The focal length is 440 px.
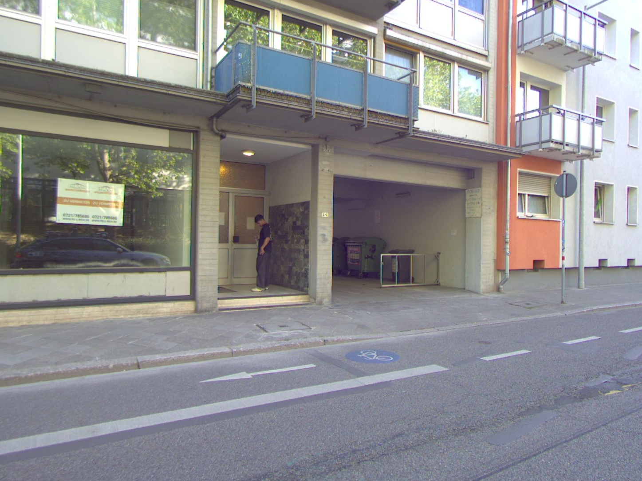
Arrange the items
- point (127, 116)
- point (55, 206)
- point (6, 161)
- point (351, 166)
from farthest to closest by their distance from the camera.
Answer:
point (6, 161), point (351, 166), point (127, 116), point (55, 206)

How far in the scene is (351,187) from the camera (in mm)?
16181

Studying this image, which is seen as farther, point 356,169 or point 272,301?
point 356,169

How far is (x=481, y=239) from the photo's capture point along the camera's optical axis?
12230mm

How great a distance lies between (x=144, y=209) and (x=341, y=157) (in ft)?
20.4

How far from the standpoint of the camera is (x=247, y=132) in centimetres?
864

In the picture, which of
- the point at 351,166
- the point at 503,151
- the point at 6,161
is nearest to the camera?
the point at 351,166

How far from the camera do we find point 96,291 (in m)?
7.35

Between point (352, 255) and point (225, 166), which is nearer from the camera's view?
point (225, 166)

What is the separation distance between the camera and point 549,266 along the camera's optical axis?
13952 millimetres

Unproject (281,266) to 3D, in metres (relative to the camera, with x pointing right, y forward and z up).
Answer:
(-0.97, 10.70, -0.61)

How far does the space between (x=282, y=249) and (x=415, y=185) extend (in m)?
6.02

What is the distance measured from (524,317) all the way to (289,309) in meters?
4.79

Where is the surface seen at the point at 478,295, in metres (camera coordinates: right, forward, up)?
(4.06, 11.32, -1.35)

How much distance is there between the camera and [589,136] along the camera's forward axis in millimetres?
12597

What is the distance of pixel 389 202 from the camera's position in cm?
1563

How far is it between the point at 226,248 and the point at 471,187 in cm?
696

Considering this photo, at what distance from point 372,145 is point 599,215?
10.3 metres

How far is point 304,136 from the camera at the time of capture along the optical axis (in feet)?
30.3

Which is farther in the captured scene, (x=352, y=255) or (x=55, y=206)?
(x=352, y=255)

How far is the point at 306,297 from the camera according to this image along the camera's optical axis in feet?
31.7

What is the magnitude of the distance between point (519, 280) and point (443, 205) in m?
3.11

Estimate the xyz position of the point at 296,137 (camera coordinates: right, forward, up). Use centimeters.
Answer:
(-53, 920, 209)
